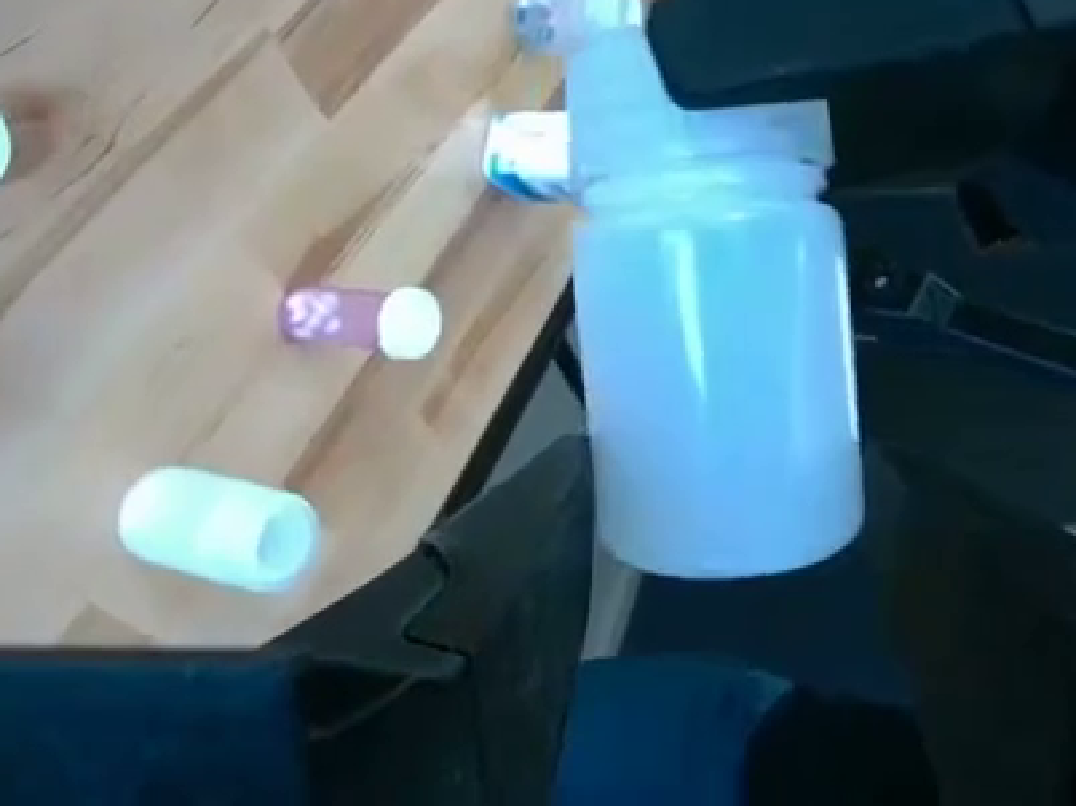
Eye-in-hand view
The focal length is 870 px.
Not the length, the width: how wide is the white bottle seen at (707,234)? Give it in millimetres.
Approximately 30 millimetres

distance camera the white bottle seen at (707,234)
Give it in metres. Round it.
Approximately 0.09 metres

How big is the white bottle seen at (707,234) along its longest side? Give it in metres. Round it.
Approximately 0.05 metres

